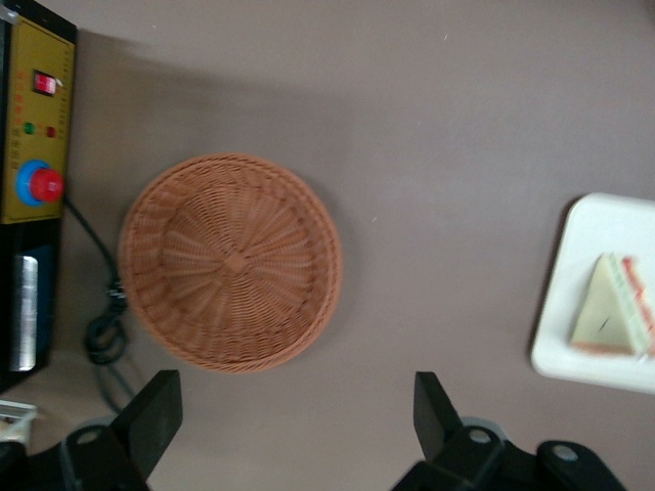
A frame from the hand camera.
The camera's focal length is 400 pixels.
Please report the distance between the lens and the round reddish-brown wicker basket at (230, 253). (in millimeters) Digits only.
551
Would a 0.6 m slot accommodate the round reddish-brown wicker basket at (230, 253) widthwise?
yes
